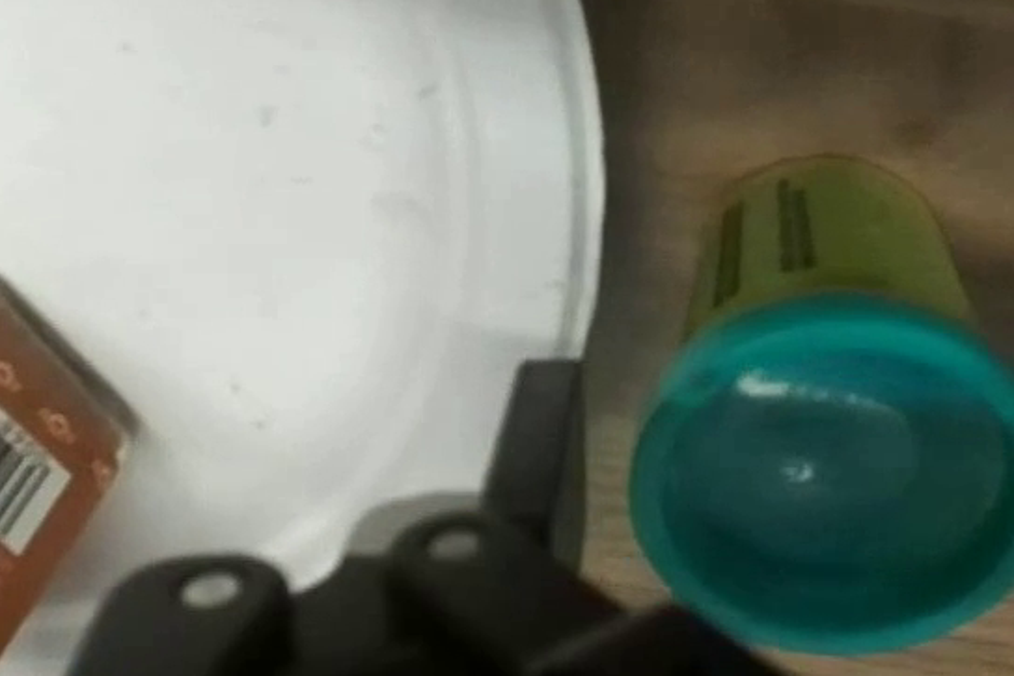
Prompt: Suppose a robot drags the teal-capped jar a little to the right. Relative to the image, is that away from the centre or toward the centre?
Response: away from the centre

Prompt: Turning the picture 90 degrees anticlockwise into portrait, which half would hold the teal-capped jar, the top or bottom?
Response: top

